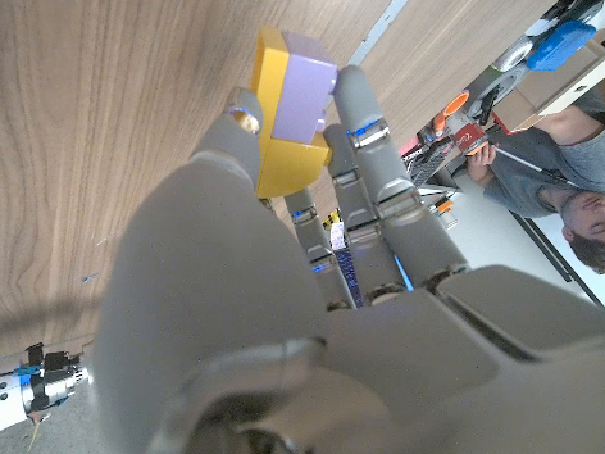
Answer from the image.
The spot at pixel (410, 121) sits 50.2 cm from the camera.
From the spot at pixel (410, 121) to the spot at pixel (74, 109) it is 46.6 cm.
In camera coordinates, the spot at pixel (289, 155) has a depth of 14.0 cm.
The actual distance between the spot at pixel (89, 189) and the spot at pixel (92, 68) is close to 12.4 cm.
